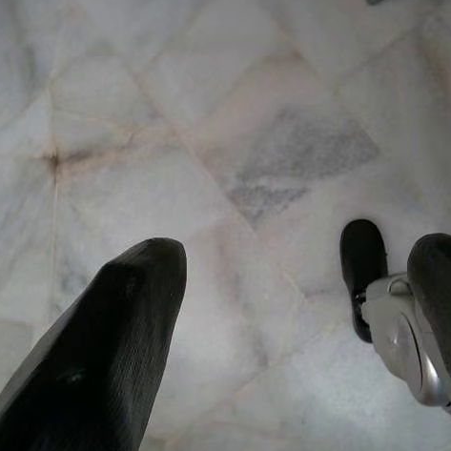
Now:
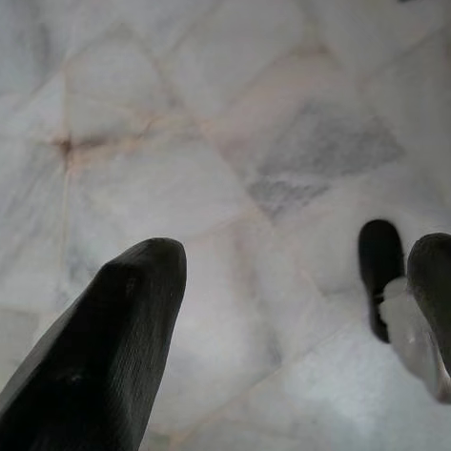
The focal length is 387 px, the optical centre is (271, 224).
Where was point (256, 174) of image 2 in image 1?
[236, 179]
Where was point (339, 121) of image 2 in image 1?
[315, 125]
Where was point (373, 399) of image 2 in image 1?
[359, 398]
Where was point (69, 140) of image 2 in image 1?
[56, 155]
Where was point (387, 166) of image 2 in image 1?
[364, 167]
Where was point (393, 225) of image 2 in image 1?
[375, 224]
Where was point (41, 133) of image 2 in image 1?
[30, 150]
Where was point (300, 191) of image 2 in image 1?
[280, 195]
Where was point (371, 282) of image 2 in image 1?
[351, 283]
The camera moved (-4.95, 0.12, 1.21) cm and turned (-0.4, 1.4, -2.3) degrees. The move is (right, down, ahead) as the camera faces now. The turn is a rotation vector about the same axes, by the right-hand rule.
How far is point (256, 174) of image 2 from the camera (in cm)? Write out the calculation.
Same point in image 1: (236, 179)
Lens distortion: small
With the camera's turn undone = (236, 179) rotated by (0.4, -1.4, 2.3) degrees = (228, 175)
Shift in x = 228 − 256 = -28 px
Pixels from centre = 228 − 271 = -43 px
Depth = (focal length × move right − pixels from centre × move ahead) / shift = (387 × (-4.95) − (-43) × 1.21) / (-28) = (-1915.65 − (-52.03)) / (-28) = -1863.62 / (-28) = 66.6 cm
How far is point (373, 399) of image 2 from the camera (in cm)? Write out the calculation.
Same point in image 1: (359, 398)
Lens distortion: small
With the camera's turn undone = (359, 398) rotated by (0.4, -1.4, 2.3) degrees = (342, 397)
Shift in x = 342 − 373 = -31 px
Pixels from centre = 342 − 271 = 71 px
Depth = (focal length × move right − pixels from centre × move ahead) / shift = (387 × (-4.95) − 71 × 1.21) / (-31) = (-1915.65 − 85.91) / (-31) = -2001.56 / (-31) = 64.6 cm
